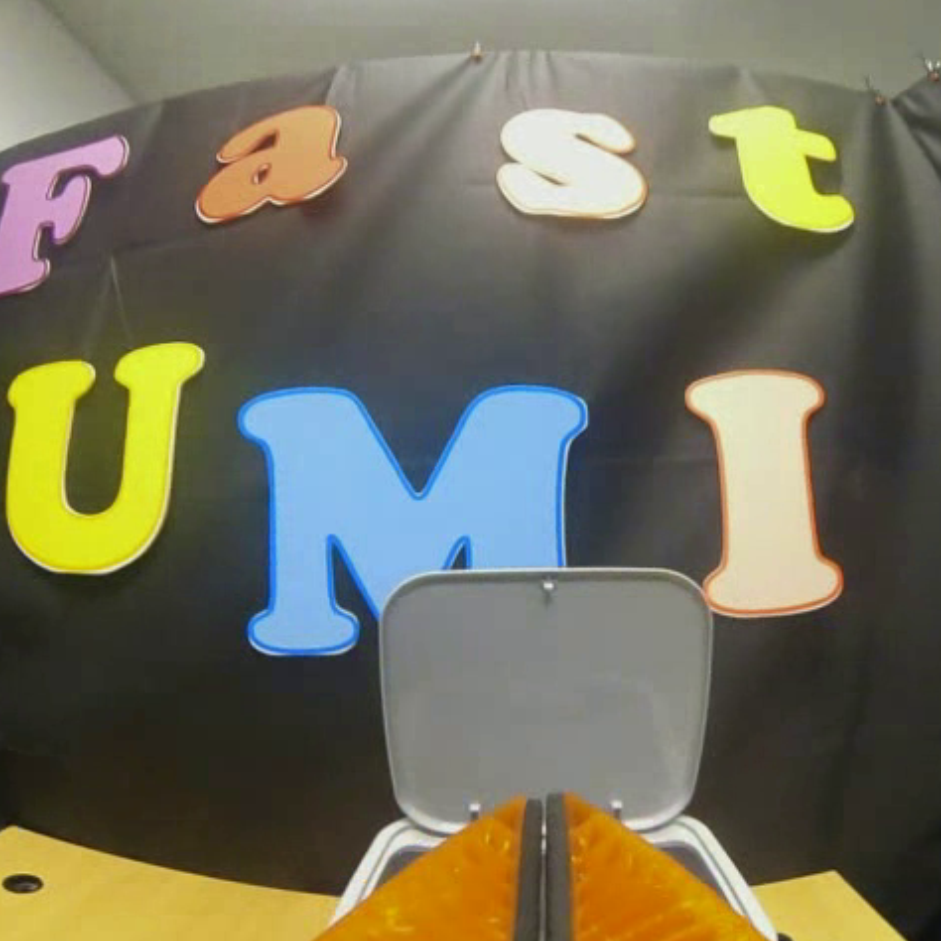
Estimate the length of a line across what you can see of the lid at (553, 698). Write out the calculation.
True size ≈ 19.6 cm
Edges: (384, 701), (706, 697)
Apparent size = √((706 − 384)² + (701 − 697)²) = 322 px
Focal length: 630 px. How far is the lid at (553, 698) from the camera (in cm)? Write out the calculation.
Distance from the camera = focal length × true size ÷ apparent size = 630 × 19.6 ÷ 322 = 38.3 cm
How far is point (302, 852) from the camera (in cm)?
60.2
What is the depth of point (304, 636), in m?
0.608
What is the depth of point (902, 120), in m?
0.717
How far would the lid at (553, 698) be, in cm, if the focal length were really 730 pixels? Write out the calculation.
Distance from the camera = focal length × true size ÷ apparent size = 730 × 19.6 ÷ 322 = 44.4 cm
